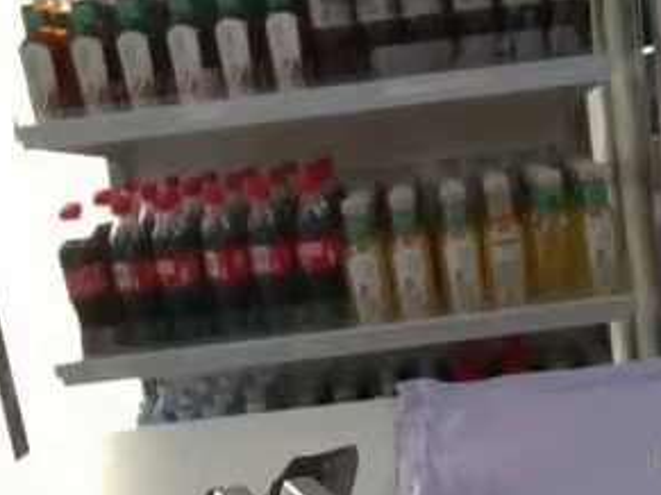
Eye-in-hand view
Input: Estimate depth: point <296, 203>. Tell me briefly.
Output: Close to 117.1 cm.
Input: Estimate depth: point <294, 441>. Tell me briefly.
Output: Close to 55.5 cm.
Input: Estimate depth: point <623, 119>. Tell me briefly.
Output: Close to 105.8 cm.
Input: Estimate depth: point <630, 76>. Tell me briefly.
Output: Close to 102.4 cm.
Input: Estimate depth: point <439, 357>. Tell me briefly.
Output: Close to 133.3 cm.
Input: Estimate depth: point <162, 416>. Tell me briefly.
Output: Close to 136.5 cm.
